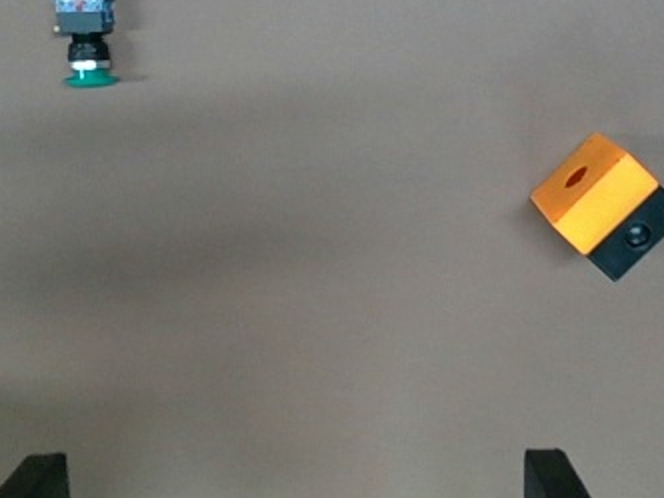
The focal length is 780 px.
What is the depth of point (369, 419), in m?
0.664
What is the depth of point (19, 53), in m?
0.579
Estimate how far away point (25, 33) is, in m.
0.575
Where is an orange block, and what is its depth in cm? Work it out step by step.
Pixel: (599, 185)
Endpoints: (557, 229), (631, 154)
Span in pixels = sqrt((631 - 557)**2 + (229 - 154)**2) = 105 px
Physical span ~ 7.2 cm
Distance = focal length * physical span / span in pixels = 780 * 7.2 / 105 = 53.5 cm
